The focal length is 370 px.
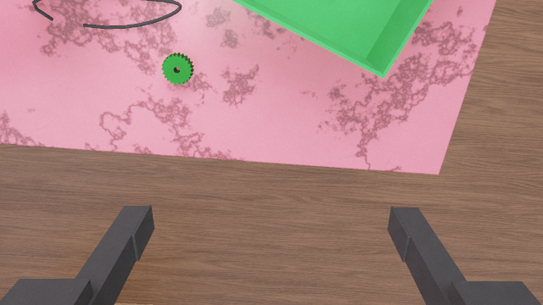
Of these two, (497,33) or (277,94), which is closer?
(277,94)

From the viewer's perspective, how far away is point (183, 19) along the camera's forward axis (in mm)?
361

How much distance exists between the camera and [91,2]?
353 mm

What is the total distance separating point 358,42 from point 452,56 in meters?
0.101

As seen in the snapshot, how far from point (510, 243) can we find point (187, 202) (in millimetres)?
1440

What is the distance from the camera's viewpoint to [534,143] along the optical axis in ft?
4.706

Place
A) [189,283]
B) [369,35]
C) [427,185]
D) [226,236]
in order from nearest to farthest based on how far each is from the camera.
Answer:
[369,35] → [427,185] → [226,236] → [189,283]

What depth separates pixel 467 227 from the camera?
1.611 metres

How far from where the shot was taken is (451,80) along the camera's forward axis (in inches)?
15.44

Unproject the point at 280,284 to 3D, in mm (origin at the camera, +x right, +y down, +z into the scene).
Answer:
(42, 625, 1746)

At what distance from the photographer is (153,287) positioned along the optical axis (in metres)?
1.745

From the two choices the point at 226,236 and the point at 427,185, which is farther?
the point at 226,236

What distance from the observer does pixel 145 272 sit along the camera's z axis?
5.584 feet

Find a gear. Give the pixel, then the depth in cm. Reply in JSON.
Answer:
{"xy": [172, 69], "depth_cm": 37.1}

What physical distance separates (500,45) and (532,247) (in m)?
0.979

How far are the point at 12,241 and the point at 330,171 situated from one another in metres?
1.414

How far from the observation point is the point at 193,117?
1.334ft

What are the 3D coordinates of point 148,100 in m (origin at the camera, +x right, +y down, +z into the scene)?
(-0.132, -0.056, 0.397)
